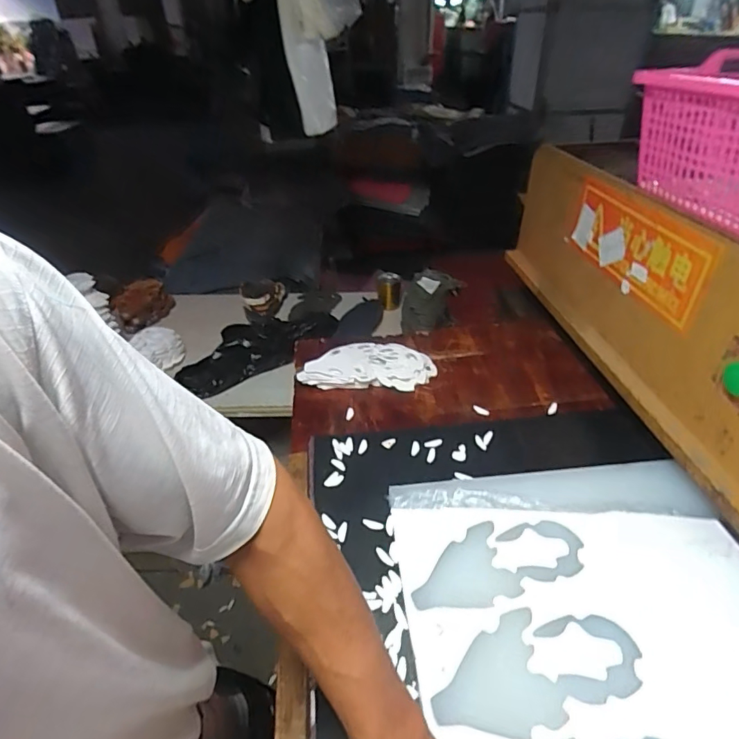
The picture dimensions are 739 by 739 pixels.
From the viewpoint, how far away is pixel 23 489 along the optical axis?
216 mm

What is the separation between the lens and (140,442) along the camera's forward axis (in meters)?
0.28

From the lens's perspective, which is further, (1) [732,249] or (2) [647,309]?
(2) [647,309]

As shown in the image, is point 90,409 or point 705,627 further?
point 705,627

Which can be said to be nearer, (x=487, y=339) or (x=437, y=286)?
(x=487, y=339)

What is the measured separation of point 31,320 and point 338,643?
0.30 metres

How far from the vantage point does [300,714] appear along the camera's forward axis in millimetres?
471

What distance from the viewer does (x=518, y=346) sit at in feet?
3.35

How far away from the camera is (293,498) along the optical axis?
37.4 centimetres

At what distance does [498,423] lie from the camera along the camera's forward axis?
0.82 m

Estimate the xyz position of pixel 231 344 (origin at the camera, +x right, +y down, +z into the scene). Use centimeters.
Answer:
(-35.3, -6.3, 122.8)

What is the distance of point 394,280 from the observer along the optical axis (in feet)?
4.69

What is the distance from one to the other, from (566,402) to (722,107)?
47.9cm

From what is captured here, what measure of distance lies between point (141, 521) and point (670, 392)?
2.262 ft

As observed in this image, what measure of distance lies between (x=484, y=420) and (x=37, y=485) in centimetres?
71.1

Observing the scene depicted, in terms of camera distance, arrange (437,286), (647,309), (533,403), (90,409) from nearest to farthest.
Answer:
(90,409)
(647,309)
(533,403)
(437,286)

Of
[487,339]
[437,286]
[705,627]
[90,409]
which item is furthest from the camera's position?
[437,286]

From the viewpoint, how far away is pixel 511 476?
2.282 feet

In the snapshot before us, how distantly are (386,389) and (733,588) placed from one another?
573mm

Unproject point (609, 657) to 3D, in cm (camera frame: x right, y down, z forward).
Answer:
(24.9, 29.9, 49.7)

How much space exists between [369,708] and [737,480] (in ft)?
1.70

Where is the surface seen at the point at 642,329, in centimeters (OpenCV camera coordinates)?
(42.0, -6.1, 73.8)

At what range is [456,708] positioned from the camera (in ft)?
1.53
